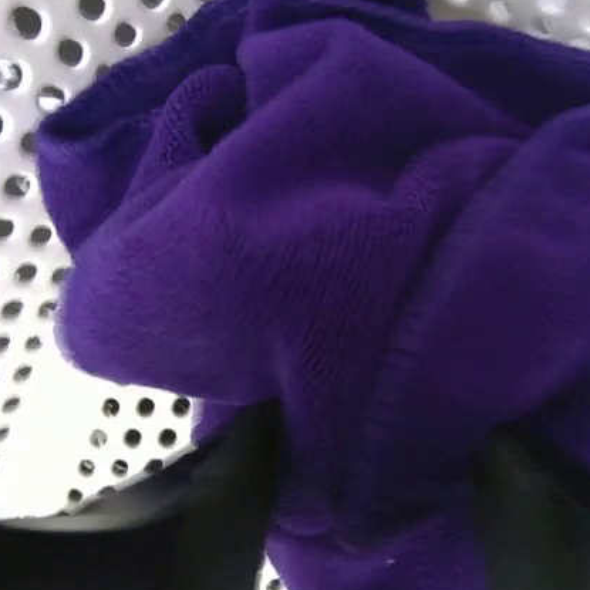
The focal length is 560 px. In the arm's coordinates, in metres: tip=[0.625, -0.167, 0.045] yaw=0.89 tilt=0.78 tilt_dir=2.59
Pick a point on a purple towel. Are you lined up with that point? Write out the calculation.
Purple towel: pixel (366, 212)
Where the gripper would land, going straight down: (370, 404)
Error right in the picture ≈ 0.006 m
Error up in the picture ≈ 0.046 m
Picture right, in the arm's axes = (cos(yaw), sin(yaw)) = (cos(0.89), sin(0.89)) = (0.629, 0.777)
Picture up, in the arm's axes = (-sin(yaw), cos(yaw)) = (-0.777, 0.629)
Move = error right × picture right + error up × picture up = 0.006 × (0.629, 0.777) + 0.046 × (-0.777, 0.629) = (-0.032, 0.034) m
New position = tip + move = (0.625, -0.167) + (-0.032, 0.034) = (0.593, -0.133) m
Distance to move = √((-0.032)² + 0.034²) = 0.047 m
Lined up (within 0.02 m)? 0.047 ≥ 0.02, so no
